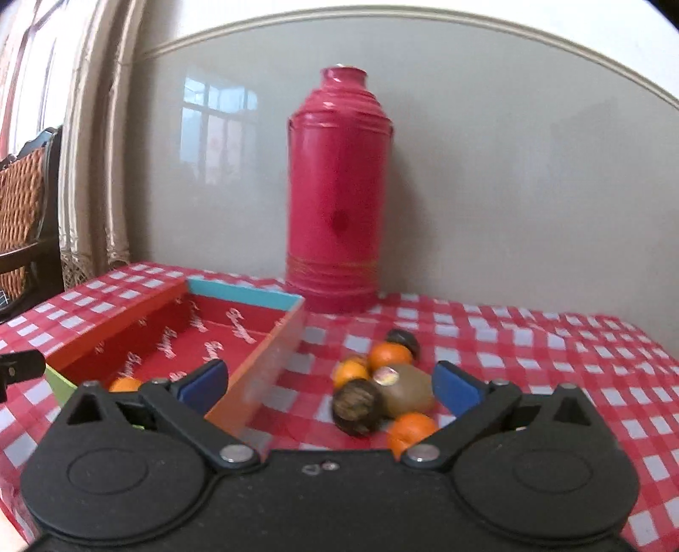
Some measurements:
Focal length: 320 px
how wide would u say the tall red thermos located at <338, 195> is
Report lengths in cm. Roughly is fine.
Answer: About 14 centimetres.
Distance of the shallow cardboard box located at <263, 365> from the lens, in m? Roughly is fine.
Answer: About 0.26 metres.
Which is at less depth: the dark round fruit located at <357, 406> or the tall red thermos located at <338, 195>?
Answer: The dark round fruit.
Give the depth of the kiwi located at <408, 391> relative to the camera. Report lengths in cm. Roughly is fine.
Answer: About 24 centimetres.
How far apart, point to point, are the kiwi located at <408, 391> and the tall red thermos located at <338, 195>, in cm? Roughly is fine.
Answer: About 24 centimetres.
